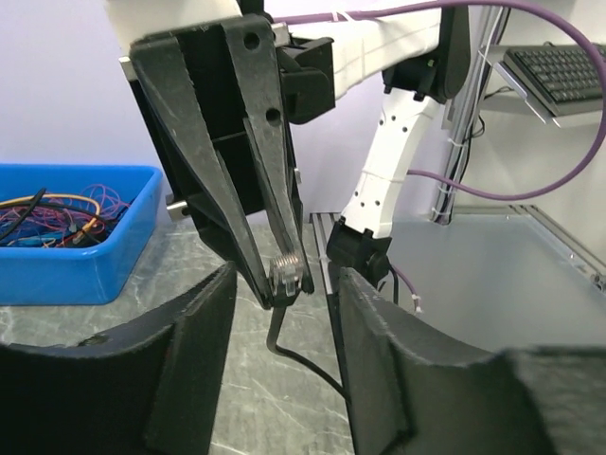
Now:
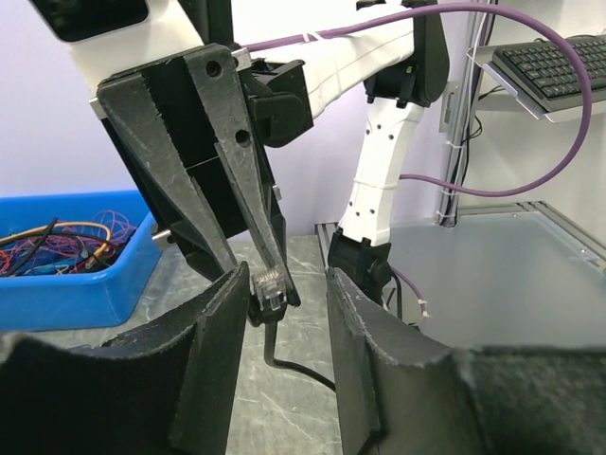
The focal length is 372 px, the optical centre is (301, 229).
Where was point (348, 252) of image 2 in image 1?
[349, 242]
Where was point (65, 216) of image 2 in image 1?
[53, 188]
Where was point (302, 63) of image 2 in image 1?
[331, 40]
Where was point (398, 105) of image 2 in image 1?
[415, 98]
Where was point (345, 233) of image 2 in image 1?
[347, 223]
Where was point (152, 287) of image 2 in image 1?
[142, 267]
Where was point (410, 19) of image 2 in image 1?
[439, 10]
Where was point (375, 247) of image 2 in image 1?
[376, 240]
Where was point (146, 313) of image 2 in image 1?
[135, 293]
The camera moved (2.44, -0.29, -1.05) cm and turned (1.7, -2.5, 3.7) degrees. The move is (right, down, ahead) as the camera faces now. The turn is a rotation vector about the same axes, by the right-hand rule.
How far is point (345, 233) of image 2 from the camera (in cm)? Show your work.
In image 1: (347, 223)
Lens distortion: small
With the camera's turn undone = (347, 223) rotated by (-1.7, 2.5, -3.7) degrees = (363, 231)
Shift in x = 363 − 345 = 18 px
Pixels from centre = 363 − 301 = 62 px
Depth = (focal length × move right − pixels from centre × move ahead) ÷ shift = (372 × 2.44 − 62 × (-1.05)) ÷ 18 = (907.68 − (-65.1)) ÷ 18 = 972.78 ÷ 18 = 54.0 cm
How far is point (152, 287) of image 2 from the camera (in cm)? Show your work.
In image 1: (142, 267)
Lens distortion: small
With the camera's turn undone = (142, 267) rotated by (-1.7, 2.5, -3.7) degrees = (163, 287)
Shift in x = 163 − 152 = 11 px
Pixels from centre = 163 − 301 = -138 px
Depth = (focal length × move right − pixels from centre × move ahead) ÷ shift = (372 × 2.44 − (-138) × (-1.05)) ÷ 11 = (907.68 − 144.9) ÷ 11 = 762.78 ÷ 11 = 69.3 cm
